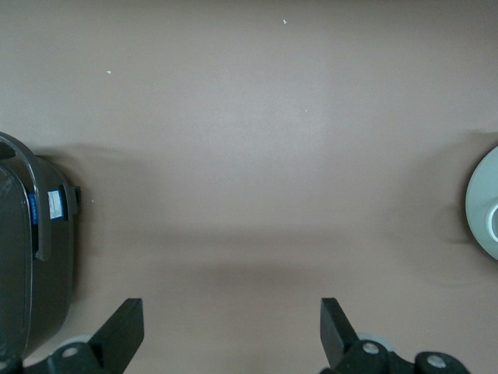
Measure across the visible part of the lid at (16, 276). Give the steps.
True size ≈ 25.7 cm
Edges: (16, 175), (16, 352)
Size in the image = 352 - 175 = 177 px
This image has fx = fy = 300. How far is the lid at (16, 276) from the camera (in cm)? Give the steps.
Depth = focal length * true size / size in the image = 300 * 25.7 / 177 = 43.6 cm
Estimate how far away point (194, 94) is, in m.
0.56
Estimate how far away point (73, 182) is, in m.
0.58
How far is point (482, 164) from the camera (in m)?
0.53
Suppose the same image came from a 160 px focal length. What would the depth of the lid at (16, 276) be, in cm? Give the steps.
Depth = focal length * true size / size in the image = 160 * 25.7 / 177 = 23.2 cm
